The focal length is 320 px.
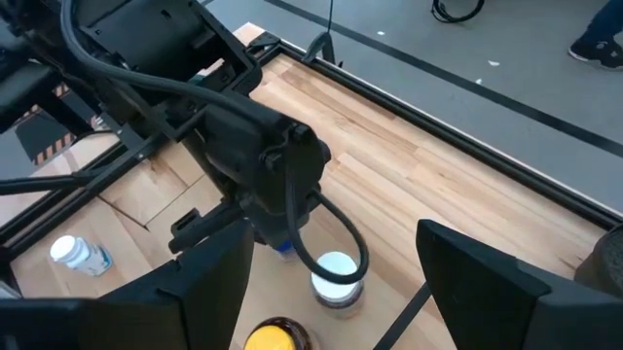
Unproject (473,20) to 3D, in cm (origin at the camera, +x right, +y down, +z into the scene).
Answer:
(103.2, -99.4, 197.9)

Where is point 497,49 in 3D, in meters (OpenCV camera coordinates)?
(1.089, -0.751, 1.819)

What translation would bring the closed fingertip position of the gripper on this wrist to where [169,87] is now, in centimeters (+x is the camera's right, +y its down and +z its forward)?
(-9.4, -7.3, 8.0)

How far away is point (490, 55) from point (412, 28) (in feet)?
1.683

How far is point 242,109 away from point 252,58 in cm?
6.5

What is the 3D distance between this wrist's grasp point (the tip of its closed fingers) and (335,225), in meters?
0.430

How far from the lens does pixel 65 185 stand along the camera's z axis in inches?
23.32

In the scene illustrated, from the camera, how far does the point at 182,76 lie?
216 mm

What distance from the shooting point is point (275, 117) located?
0.190 m

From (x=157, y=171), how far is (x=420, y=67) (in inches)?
65.11

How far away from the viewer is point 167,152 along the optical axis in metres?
0.682

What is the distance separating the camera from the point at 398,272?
477 mm

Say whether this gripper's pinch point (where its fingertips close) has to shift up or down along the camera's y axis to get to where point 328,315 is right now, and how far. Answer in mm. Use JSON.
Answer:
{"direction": "down", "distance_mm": 165}

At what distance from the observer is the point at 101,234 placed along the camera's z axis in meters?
0.598

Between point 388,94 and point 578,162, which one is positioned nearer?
point 388,94

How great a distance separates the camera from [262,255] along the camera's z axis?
0.481m

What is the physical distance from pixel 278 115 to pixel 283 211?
0.067m

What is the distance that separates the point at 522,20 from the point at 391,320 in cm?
222.3

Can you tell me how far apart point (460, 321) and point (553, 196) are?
21.11 inches

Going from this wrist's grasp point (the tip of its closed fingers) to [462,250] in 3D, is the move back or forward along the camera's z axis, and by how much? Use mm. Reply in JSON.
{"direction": "back", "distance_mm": 28}

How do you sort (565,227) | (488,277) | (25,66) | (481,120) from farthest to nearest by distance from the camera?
(481,120), (25,66), (565,227), (488,277)

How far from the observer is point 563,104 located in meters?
1.547

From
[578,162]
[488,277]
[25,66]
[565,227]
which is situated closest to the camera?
[488,277]

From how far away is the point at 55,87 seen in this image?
855 mm

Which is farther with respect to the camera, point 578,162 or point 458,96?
point 458,96

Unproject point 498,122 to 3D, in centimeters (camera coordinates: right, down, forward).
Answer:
(93.4, -28.0, 155.4)
